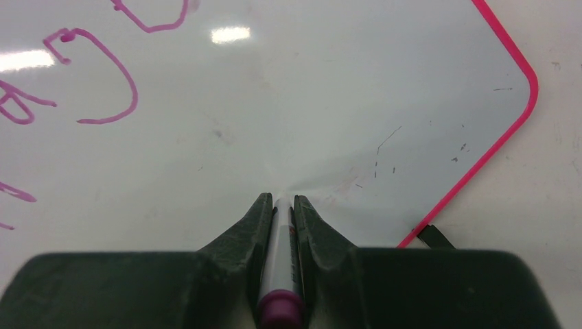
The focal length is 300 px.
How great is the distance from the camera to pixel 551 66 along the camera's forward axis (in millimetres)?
224

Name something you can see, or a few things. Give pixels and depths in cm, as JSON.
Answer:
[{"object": "white marker", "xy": [280, 253], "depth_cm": 9.2}]

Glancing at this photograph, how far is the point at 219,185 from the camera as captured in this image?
0.18 m

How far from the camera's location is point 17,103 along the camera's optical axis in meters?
0.15

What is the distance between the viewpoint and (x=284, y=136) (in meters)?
0.18

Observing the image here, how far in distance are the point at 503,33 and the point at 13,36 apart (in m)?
0.28

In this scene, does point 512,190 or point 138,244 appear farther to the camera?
point 512,190

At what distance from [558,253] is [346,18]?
217 millimetres

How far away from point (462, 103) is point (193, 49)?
172 mm

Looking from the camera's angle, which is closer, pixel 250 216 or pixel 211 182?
pixel 250 216

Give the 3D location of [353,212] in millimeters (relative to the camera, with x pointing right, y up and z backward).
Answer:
(45, -33, -205)

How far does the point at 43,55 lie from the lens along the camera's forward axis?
0.15 meters

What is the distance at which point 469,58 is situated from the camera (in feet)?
0.61

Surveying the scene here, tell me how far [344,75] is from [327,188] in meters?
0.07

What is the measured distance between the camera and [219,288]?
4.3 cm

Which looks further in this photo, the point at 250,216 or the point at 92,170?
the point at 92,170

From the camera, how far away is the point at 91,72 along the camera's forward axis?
0.504ft

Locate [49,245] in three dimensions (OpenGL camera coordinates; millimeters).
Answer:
(-144, -49, -177)
